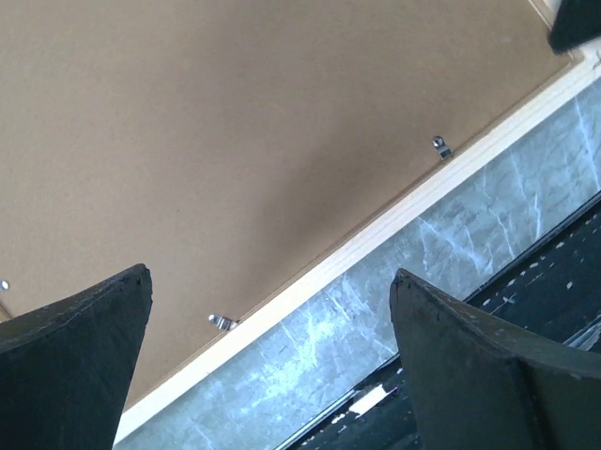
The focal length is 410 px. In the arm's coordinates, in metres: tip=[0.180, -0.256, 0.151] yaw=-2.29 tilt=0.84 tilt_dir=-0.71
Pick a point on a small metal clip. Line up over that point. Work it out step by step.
Small metal clip: pixel (444, 150)
Spot straight below the gripper: (281, 243)
Error right in the image ≈ 0.111 m
Error up in the image ≈ 0.066 m
Image right, in the arm's axes = (cos(yaw), sin(yaw)) = (cos(-2.29), sin(-2.29)) = (-0.659, -0.752)
Image up, in the arm's axes = (-sin(yaw), cos(yaw)) = (0.752, -0.659)
Move = error right · image right + error up · image up = 0.111 · (-0.659, -0.752) + 0.066 · (0.752, -0.659) = (-0.024, -0.127) m
Target = tip + move = (0.180, -0.256) + (-0.024, -0.127) = (0.156, -0.383) m
Distance to move = √((-0.024)² + (-0.127)²) = 0.129 m
Already lined up (within 0.02 m)? 0.129 ≥ 0.02, so no
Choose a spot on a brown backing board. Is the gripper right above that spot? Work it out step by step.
Brown backing board: pixel (181, 136)
Spot straight below the gripper: (281, 243)
Error right in the image ≈ -0.070 m
Error up in the image ≈ 0.074 m
Image right, in the arm's axes = (cos(yaw), sin(yaw)) = (cos(-2.29), sin(-2.29)) = (-0.659, -0.752)
Image up, in the arm's axes = (-sin(yaw), cos(yaw)) = (0.752, -0.659)
Move = error right · image right + error up · image up = -0.070 · (-0.659, -0.752) + 0.074 · (0.752, -0.659) = (0.102, 0.004) m
Target = tip + move = (0.180, -0.256) + (0.102, 0.004) = (0.282, -0.252) m
Distance to move = √(0.102² + 0.004²) = 0.102 m
Lined up (within 0.02 m)? 0.102 ≥ 0.02, so no
